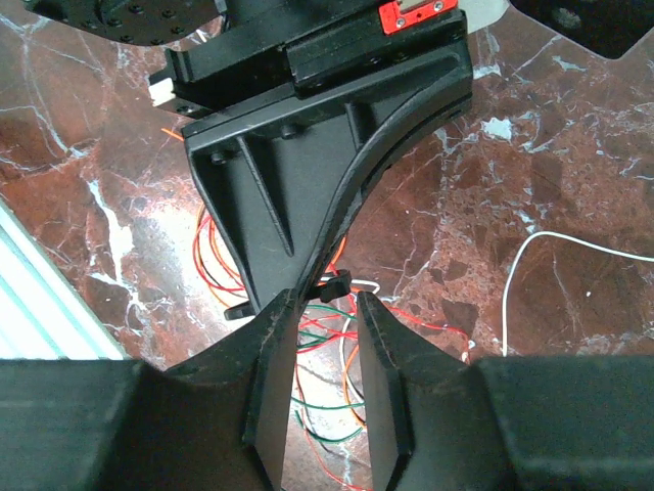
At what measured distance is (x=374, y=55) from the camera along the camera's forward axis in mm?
113

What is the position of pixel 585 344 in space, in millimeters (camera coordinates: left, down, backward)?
(-171, 64, -266)

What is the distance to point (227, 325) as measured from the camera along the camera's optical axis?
30.6cm

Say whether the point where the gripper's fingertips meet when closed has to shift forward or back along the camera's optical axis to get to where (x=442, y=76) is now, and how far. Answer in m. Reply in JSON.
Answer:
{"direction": "back", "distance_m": 0.034}

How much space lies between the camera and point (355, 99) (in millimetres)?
127

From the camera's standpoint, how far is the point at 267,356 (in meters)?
0.09

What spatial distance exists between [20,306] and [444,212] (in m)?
0.35

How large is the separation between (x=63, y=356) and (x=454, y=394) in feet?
1.26

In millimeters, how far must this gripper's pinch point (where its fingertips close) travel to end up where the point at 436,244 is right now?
152

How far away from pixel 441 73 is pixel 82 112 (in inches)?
11.99

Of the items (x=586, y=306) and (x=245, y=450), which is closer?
(x=245, y=450)

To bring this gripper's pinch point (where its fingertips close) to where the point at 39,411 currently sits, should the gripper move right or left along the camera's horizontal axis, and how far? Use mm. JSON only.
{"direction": "left", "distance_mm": 17}

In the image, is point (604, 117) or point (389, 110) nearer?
point (389, 110)

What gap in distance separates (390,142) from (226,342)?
8.3cm

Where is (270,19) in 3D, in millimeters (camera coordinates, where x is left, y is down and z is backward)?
(17, -67, -117)

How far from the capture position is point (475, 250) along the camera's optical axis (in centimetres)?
27.3

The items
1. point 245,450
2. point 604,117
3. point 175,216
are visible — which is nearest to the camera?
point 245,450

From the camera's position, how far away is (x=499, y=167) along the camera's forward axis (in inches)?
10.49

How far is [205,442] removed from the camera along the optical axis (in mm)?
55

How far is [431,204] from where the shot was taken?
275mm

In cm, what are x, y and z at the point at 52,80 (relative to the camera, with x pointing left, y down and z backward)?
(21.9, -13.3, -31.3)

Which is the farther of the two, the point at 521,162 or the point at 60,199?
the point at 60,199

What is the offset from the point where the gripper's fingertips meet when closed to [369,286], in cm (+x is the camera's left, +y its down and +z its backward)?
(-3.4, 0.9, -13.8)

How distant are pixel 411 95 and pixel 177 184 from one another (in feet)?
0.76

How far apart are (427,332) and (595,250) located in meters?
0.12

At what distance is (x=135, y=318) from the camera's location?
1.043 ft

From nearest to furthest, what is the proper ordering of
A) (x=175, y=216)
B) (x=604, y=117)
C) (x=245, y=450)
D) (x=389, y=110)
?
(x=245, y=450) → (x=389, y=110) → (x=604, y=117) → (x=175, y=216)
